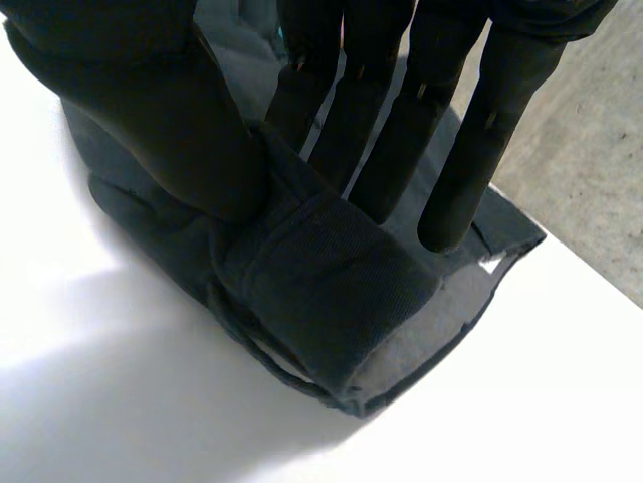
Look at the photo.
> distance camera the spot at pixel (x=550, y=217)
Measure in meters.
Estimated at 0.592 m.
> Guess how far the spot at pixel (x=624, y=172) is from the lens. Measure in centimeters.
Depth: 52.6 cm.
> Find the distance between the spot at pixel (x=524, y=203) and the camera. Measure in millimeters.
611 mm or so.
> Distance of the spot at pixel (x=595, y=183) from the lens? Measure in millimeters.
The spot at pixel (x=595, y=183) sits about 549 mm away.
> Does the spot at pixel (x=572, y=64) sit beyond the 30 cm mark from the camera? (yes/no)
yes
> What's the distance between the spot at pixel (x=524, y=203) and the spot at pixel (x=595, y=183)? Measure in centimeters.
Straight line: 9.4 cm.
